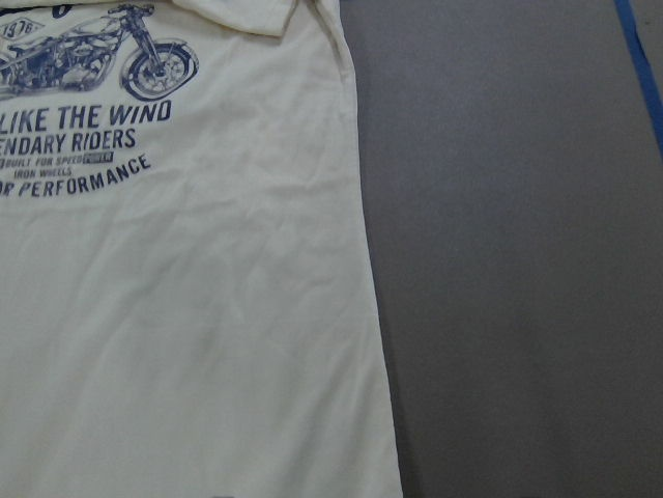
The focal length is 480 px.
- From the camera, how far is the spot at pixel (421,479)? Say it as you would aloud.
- Twenty-two centimetres
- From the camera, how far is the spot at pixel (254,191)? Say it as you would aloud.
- Twenty-eight centimetres
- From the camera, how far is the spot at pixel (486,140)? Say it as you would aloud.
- Twenty-nine centimetres
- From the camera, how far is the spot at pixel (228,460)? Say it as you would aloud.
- Twenty-three centimetres
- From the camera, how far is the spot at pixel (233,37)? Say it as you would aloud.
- Thirty-three centimetres
